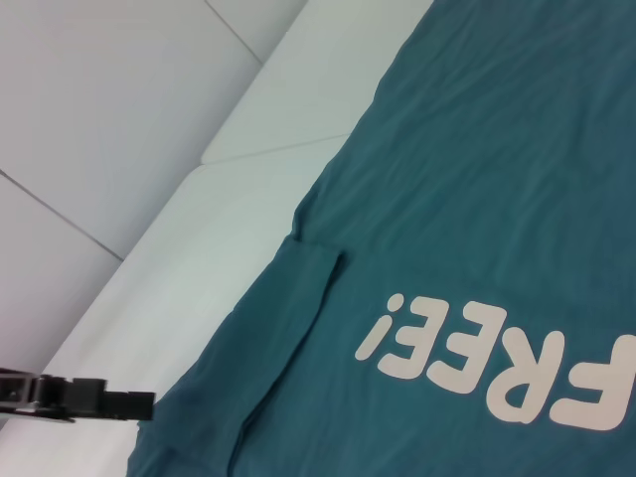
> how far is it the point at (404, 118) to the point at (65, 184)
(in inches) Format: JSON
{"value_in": 20.4}
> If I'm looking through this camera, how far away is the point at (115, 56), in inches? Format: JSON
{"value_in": 33.8}
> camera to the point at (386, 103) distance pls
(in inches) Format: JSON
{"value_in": 23.3}
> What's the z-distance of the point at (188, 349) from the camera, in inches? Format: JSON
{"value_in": 22.1}
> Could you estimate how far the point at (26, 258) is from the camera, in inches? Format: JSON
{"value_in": 32.1}
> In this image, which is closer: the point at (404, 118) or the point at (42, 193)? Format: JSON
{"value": "point at (404, 118)"}
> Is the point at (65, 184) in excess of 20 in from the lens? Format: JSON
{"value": true}
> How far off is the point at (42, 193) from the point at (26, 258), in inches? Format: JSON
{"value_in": 3.6}
